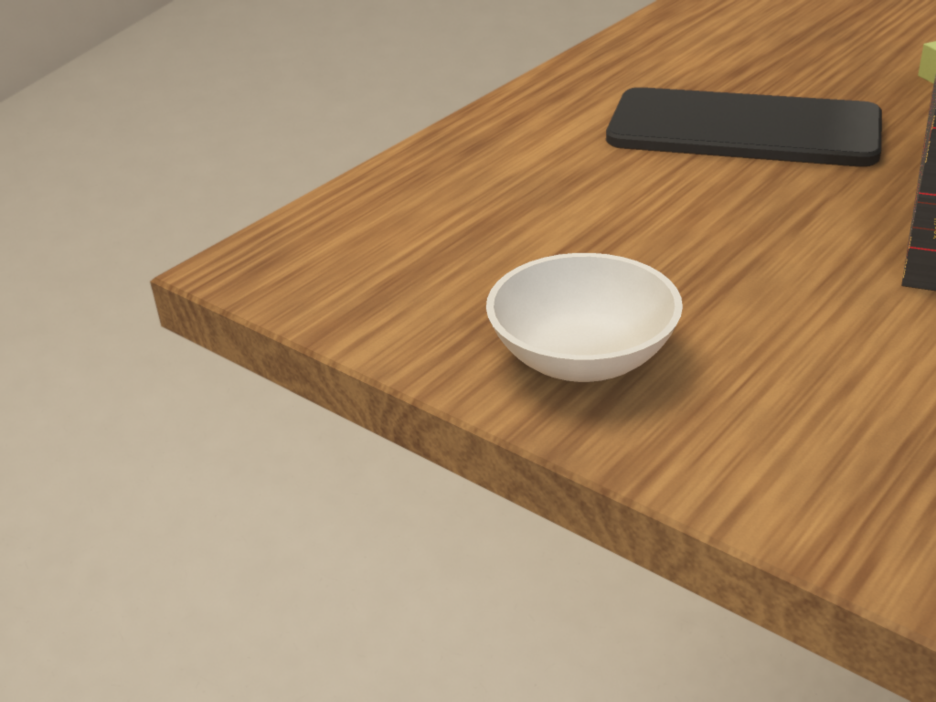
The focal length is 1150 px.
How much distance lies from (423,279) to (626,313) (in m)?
0.101

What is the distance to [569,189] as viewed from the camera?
0.598 metres

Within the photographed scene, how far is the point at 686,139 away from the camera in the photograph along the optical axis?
62.1 cm

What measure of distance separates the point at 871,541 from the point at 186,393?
4.812 feet

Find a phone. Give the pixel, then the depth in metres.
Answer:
[748,126], 0.629 metres

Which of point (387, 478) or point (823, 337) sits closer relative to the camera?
point (823, 337)

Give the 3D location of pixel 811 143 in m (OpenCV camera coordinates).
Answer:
(0.181, -0.110, 0.609)

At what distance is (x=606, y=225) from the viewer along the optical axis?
0.566 m

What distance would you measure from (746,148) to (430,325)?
8.65 inches

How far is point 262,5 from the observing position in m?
3.191

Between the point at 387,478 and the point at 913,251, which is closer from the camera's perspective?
the point at 913,251

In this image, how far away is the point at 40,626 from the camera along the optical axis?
137.3 centimetres

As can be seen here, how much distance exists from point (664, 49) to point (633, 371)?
0.354 metres

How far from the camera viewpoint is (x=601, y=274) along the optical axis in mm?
493

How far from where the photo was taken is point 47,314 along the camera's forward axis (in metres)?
1.941

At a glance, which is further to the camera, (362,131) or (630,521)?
(362,131)

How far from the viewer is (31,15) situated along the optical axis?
276.5cm

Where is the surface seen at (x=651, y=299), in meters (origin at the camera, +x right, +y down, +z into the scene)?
(0.076, -0.021, 0.479)
